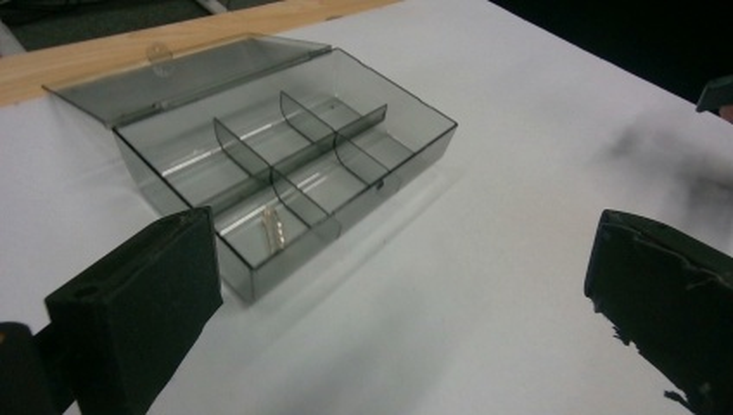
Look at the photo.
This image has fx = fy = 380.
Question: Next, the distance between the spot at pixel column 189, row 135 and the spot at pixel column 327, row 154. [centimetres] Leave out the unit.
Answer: 9.4

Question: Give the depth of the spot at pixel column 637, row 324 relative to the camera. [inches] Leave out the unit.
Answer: 2.9

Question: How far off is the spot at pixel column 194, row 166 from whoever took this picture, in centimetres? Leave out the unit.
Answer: 25.1

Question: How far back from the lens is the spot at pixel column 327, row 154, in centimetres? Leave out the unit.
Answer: 27.6

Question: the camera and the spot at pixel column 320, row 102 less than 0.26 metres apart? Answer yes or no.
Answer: no

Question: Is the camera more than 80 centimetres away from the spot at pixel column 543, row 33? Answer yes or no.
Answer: no

